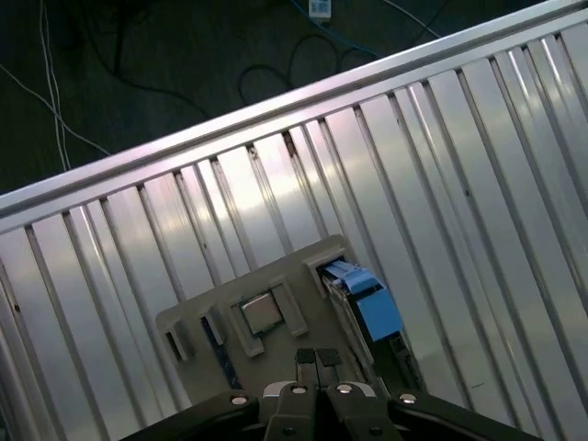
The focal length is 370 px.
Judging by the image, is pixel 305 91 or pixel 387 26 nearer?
pixel 305 91

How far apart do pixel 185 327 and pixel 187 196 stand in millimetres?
133

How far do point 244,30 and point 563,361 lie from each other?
123.3 centimetres

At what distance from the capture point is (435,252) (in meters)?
0.383

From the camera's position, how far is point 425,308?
1.246ft

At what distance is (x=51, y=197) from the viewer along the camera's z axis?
1.226 ft

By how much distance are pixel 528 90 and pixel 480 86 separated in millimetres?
55

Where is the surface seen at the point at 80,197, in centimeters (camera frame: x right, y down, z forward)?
(-21.6, -2.8, 37.0)

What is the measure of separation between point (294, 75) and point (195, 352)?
42.05 inches

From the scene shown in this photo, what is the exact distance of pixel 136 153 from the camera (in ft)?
1.223

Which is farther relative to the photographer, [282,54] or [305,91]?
[282,54]

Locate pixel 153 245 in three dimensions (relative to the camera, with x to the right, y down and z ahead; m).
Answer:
(-0.141, 0.021, 0.372)

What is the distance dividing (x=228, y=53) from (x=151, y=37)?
26.0 centimetres

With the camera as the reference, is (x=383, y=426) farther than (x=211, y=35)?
No

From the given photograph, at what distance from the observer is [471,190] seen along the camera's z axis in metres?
0.387

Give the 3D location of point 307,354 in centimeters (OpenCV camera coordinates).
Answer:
(0.6, 5.4, 15.2)

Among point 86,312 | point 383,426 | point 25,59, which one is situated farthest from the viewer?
point 25,59

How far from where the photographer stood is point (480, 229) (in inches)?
15.23

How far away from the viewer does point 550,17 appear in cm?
39.7

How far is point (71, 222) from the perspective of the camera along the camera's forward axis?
373 millimetres

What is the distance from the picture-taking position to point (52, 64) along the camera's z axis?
3.889 feet

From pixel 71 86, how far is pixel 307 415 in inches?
55.43

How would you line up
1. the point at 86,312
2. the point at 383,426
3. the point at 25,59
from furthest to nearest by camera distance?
the point at 25,59
the point at 86,312
the point at 383,426
